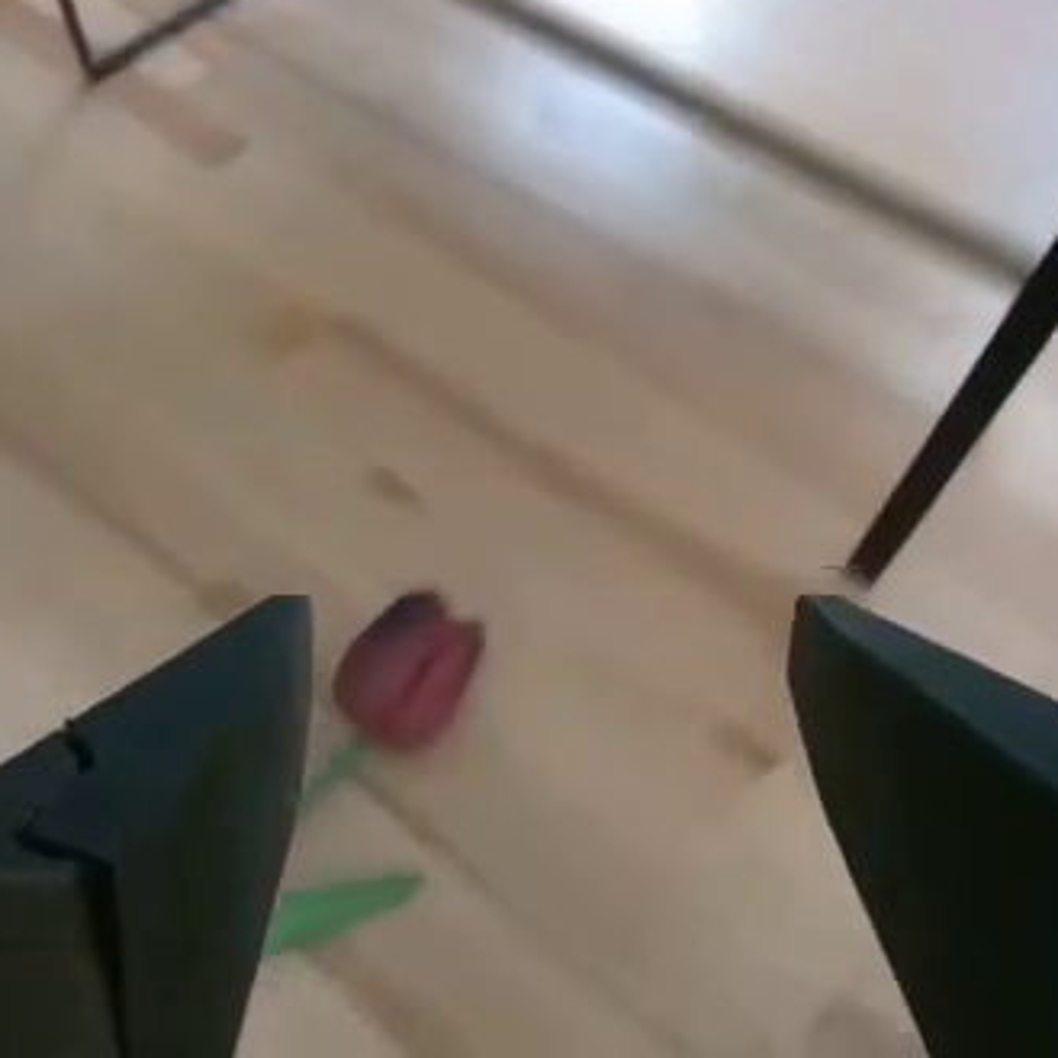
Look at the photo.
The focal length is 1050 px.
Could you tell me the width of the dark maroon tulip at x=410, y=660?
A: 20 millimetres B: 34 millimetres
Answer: B
